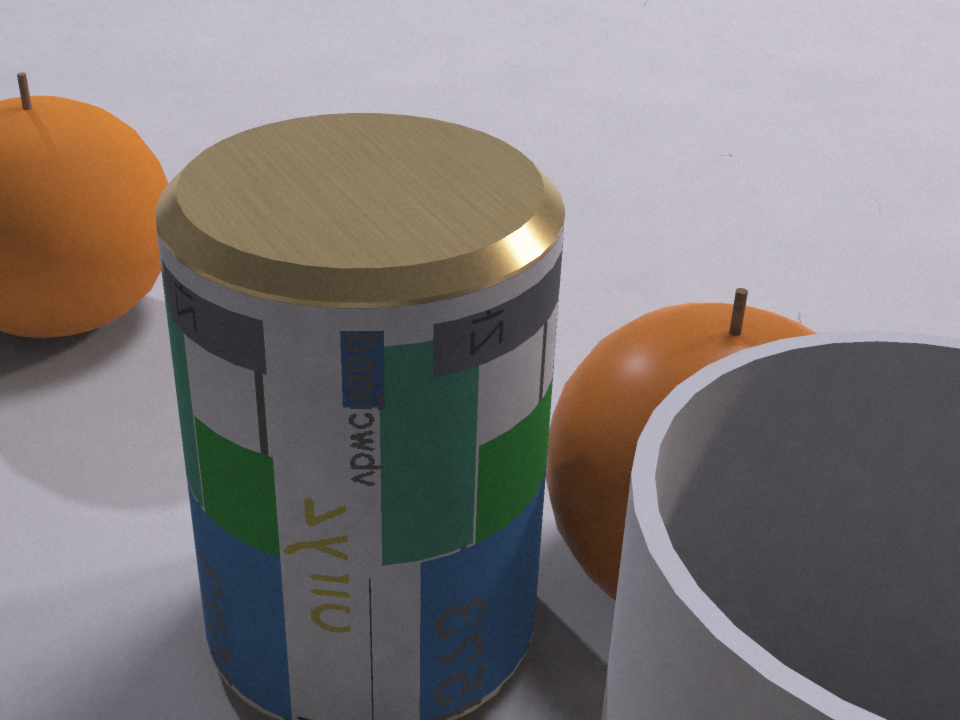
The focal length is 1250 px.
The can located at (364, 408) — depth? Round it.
21 cm

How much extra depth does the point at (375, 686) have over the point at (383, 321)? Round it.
4 cm

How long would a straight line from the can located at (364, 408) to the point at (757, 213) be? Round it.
30 cm

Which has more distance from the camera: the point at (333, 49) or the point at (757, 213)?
The point at (333, 49)

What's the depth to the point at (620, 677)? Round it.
17 cm

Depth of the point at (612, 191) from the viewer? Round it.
49 cm

